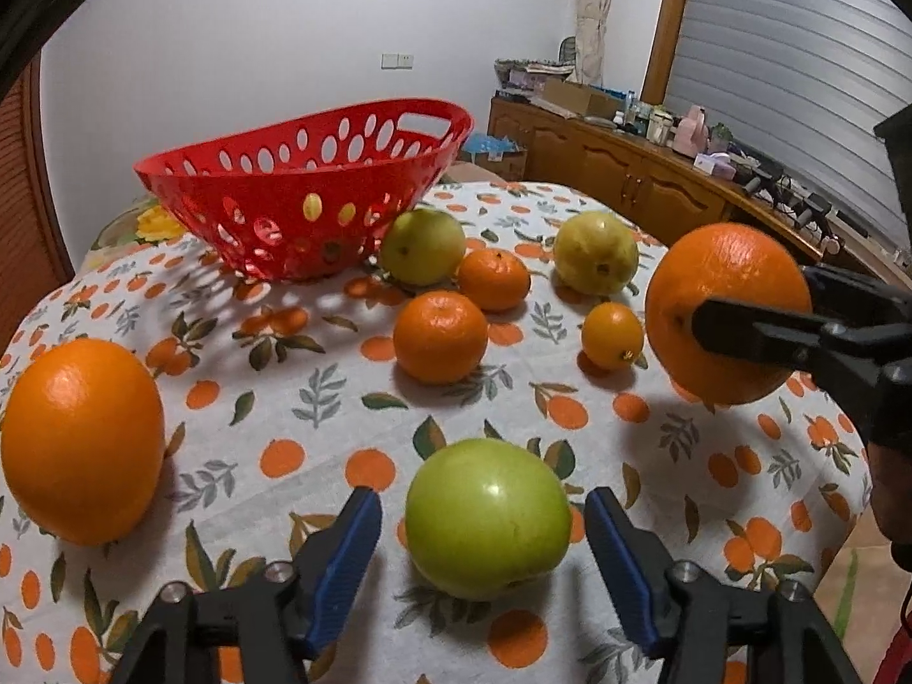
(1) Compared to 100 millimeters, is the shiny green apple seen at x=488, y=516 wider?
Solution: no
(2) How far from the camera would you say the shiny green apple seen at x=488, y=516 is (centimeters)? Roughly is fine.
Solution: 10 centimeters
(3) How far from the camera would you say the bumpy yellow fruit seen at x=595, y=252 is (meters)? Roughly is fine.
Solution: 0.23 meters
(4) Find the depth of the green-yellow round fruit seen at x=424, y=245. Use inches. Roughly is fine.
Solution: 8 inches
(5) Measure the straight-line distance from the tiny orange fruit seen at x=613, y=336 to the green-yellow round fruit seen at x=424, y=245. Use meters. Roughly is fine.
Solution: 0.12 meters
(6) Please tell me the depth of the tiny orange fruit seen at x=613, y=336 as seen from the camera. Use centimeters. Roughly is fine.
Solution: 19 centimeters
